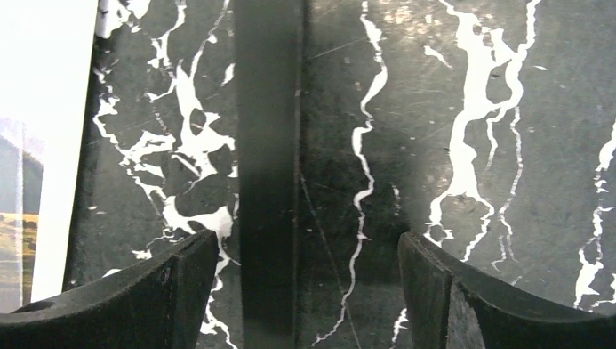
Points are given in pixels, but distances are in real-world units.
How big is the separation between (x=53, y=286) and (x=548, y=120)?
0.681 feet

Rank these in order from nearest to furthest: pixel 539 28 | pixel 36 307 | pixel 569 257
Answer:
pixel 36 307 → pixel 539 28 → pixel 569 257

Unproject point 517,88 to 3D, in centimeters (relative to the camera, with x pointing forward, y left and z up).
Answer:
(13.0, -7.2, 2.9)

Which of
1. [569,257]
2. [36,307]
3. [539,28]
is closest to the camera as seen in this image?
[36,307]

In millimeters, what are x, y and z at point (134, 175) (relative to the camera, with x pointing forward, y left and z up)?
(151, 66, -1)

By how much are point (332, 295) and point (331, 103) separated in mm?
79

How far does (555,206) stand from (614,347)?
11.6 centimetres

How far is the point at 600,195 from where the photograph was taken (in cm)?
13.9

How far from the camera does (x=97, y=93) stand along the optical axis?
5.60 inches

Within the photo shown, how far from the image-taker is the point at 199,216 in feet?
0.505

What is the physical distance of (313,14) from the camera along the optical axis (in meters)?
0.129

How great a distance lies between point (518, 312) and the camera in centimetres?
6.4

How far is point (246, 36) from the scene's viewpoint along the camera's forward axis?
0.433ft

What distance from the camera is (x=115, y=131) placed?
14.6cm

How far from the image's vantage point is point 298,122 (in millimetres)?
140

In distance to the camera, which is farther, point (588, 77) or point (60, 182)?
point (60, 182)

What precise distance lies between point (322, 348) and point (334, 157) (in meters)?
0.089

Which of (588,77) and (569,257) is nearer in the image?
(588,77)

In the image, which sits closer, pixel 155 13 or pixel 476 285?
pixel 476 285

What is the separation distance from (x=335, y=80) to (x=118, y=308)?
95 millimetres

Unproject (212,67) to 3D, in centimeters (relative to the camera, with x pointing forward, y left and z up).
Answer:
(13.6, 3.3, 3.7)

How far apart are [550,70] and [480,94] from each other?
0.94 inches

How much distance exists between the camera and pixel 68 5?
5.19 inches
